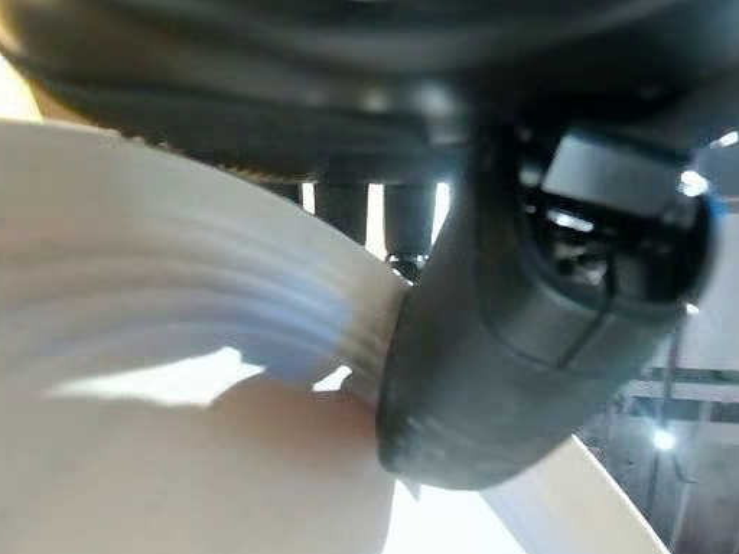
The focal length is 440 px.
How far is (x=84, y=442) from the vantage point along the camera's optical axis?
0.08 meters

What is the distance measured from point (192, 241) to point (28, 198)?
0.02 metres

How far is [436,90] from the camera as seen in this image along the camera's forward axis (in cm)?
5.9

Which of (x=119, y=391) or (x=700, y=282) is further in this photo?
(x=119, y=391)

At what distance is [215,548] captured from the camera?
0.257ft

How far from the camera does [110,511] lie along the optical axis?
7.5cm

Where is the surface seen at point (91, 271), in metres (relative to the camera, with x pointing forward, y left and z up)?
(0.081, 0.049, 0.001)

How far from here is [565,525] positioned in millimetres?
96

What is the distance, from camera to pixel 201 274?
8.7cm

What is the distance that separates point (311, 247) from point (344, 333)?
0.068ft

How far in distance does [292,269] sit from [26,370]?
0.05 metres

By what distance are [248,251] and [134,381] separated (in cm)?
3.4

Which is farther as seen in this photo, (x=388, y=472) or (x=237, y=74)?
(x=388, y=472)

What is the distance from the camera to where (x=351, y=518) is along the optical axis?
9.2 centimetres

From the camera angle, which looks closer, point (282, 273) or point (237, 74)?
point (237, 74)

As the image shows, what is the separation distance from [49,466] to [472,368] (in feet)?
0.24

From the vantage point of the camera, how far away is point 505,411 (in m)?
0.07

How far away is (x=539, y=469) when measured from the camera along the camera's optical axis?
9.2 cm

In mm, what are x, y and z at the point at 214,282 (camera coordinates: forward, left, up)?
(88, 30, -1)

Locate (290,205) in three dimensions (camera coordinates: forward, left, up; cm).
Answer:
(8.3, 1.5, 1.3)
